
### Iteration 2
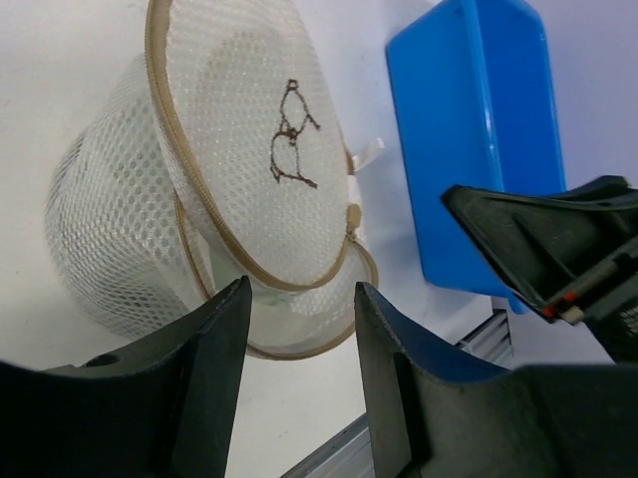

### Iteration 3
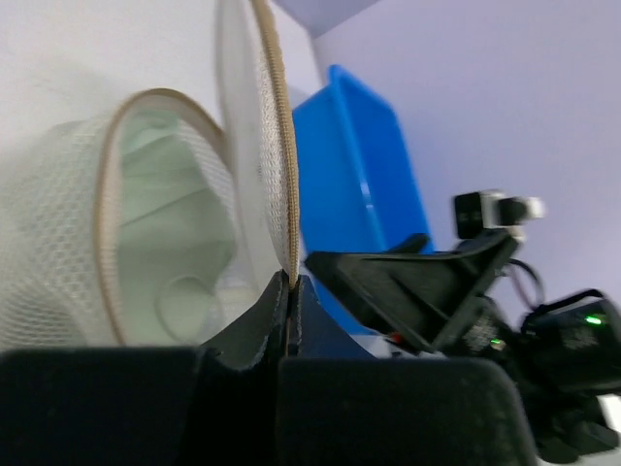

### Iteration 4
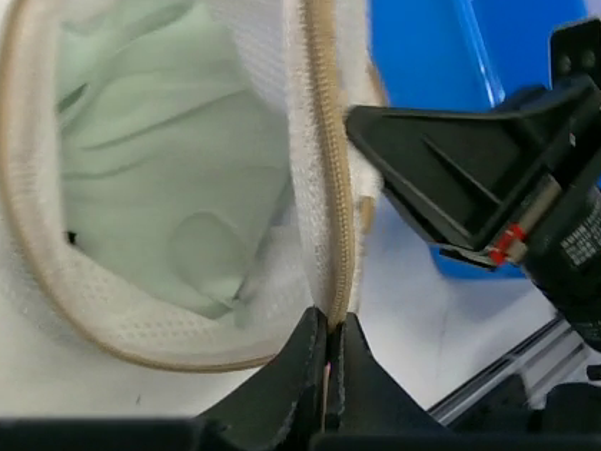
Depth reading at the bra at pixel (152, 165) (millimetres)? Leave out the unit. 313
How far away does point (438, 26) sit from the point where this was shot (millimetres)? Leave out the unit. 471
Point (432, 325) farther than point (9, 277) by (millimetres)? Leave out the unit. 220
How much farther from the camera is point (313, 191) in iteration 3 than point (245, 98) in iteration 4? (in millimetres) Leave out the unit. 234
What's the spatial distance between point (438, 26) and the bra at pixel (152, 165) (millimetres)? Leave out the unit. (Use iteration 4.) 286
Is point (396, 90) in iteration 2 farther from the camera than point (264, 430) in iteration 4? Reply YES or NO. YES
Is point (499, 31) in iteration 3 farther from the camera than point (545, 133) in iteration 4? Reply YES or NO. YES
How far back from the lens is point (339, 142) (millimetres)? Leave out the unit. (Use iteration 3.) 498
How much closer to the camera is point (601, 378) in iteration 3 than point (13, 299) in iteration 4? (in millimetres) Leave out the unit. 55
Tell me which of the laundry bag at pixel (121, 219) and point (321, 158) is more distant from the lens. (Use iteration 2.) point (321, 158)
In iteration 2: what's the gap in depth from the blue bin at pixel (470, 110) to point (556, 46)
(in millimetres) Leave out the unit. 190
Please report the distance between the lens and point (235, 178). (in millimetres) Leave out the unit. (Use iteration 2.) 156
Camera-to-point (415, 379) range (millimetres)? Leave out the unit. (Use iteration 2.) 62
